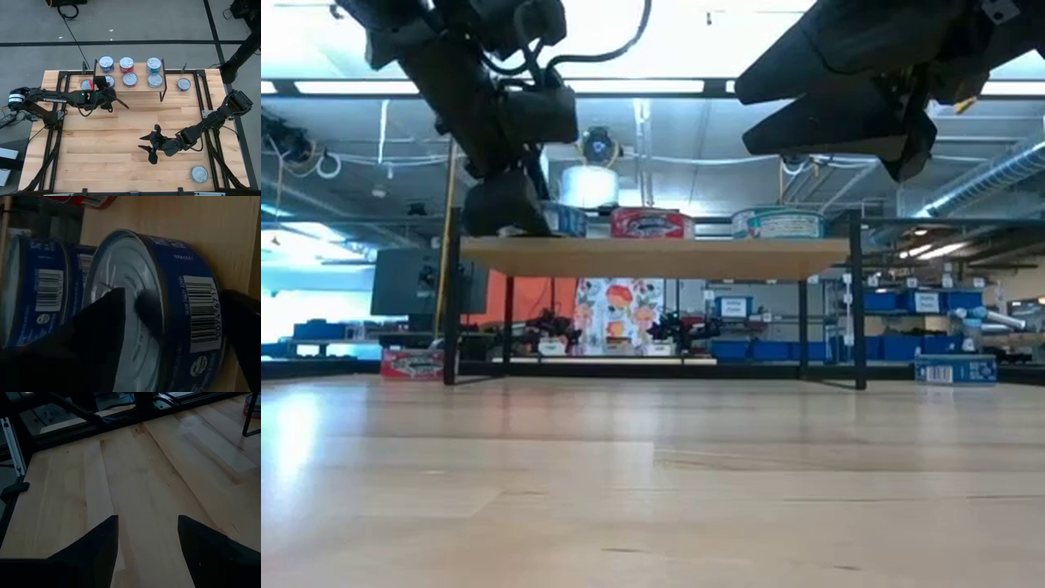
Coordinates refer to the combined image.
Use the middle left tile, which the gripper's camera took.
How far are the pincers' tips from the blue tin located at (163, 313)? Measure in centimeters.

2.0 cm

